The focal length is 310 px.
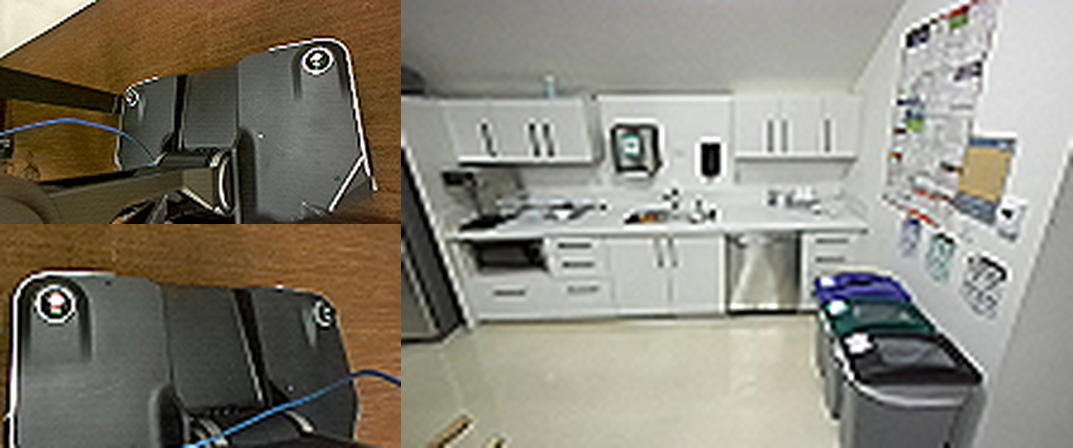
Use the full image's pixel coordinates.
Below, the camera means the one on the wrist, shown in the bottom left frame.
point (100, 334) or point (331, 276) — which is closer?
point (100, 334)

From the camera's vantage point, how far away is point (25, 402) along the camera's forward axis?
15.57 inches

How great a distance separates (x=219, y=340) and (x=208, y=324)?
3.8 cm

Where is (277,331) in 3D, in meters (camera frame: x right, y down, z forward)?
(0.150, -0.010, 0.624)

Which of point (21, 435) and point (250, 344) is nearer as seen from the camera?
point (21, 435)

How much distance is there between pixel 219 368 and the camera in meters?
0.57

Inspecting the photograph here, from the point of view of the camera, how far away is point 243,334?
2.057ft

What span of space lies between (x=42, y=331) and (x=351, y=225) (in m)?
1.28

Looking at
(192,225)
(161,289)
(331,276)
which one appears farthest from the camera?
(331,276)

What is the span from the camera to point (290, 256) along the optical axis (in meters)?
1.10

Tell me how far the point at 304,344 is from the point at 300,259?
57.0cm

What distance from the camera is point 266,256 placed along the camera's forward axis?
104.6 cm

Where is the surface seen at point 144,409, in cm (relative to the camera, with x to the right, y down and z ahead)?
(-8.4, 10.9, 45.4)

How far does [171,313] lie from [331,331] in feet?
1.19

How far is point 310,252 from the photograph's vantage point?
115.0 centimetres

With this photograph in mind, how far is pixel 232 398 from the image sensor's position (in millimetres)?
566

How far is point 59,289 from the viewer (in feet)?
1.45

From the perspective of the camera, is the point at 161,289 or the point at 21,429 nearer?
the point at 21,429

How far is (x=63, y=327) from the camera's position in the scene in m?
0.44

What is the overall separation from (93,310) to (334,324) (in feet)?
1.71

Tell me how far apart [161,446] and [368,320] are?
3.533 feet

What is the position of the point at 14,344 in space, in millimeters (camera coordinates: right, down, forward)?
(-254, 12, 404)

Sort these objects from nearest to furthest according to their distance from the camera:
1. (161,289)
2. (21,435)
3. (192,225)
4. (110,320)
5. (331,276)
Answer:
(21,435)
(110,320)
(161,289)
(192,225)
(331,276)
